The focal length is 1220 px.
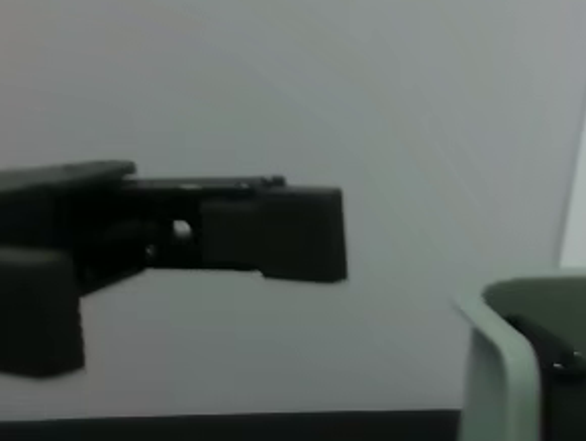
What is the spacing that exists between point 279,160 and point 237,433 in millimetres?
168

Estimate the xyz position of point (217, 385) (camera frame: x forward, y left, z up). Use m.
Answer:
(0.762, 0.047, -0.102)

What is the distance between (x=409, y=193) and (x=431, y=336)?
10.4 centimetres

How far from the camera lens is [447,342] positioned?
2.681 feet

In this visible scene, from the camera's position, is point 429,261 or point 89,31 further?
point 429,261

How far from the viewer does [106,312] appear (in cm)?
72.2

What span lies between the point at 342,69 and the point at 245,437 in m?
0.230

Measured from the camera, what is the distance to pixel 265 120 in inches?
28.52

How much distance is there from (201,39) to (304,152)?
94 mm

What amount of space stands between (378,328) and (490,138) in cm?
14.3

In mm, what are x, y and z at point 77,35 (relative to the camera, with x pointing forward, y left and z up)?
(671, 115, 99)

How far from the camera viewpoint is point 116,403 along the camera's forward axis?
2.437ft

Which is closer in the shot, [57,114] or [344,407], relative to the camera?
[57,114]

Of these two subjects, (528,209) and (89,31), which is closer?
(89,31)

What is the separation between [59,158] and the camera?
684 millimetres

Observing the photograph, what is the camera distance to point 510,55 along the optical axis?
2.536 ft

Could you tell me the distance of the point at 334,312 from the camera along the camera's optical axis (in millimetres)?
778

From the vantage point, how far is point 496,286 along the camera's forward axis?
401 mm

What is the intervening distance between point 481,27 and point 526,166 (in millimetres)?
102

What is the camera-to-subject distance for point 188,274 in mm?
733

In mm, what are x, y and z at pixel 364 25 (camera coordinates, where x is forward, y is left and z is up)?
(730, -43, 117)
